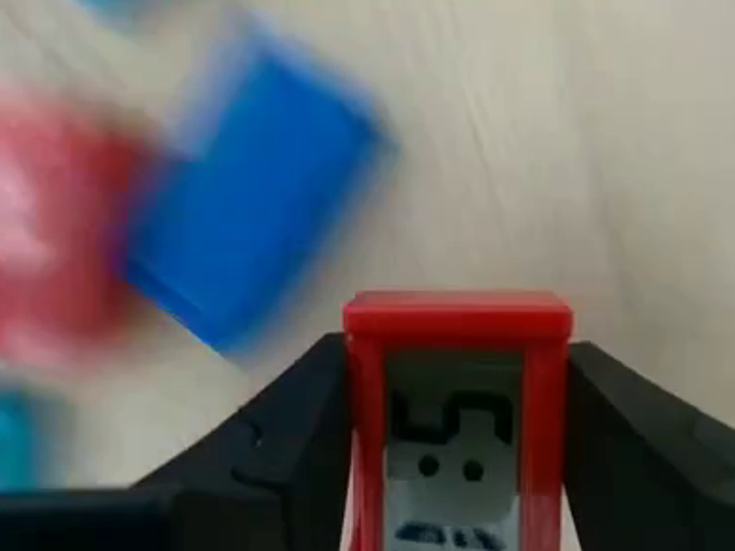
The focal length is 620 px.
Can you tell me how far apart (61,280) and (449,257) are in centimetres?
9.0

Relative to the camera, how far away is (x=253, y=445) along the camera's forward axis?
67mm

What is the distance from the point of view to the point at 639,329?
0.131 meters

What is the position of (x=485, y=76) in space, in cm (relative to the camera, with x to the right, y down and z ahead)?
(2.7, -4.5, 13.8)

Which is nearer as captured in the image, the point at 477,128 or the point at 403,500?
the point at 403,500

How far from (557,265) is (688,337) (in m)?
0.031

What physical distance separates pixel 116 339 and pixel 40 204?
3.6 cm

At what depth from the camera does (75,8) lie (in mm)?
170

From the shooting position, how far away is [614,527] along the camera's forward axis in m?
0.076

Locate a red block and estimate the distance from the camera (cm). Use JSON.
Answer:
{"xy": [10, 244], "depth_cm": 15.2}

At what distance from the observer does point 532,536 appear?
0.088 m

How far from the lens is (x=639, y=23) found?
12.8 centimetres

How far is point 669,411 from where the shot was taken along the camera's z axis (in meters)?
0.073

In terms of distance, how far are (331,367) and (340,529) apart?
0.073 ft

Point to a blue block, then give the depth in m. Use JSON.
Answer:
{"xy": [249, 204], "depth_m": 0.139}

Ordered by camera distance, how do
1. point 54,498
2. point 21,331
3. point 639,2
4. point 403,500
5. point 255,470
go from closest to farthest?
point 54,498, point 255,470, point 403,500, point 639,2, point 21,331

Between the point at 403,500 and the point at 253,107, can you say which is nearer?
the point at 403,500

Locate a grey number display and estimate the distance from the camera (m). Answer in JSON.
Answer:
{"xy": [451, 428], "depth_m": 0.088}

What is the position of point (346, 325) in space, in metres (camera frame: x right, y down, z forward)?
(-0.003, 0.007, 0.088)

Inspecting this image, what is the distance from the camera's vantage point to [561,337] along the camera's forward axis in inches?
3.33
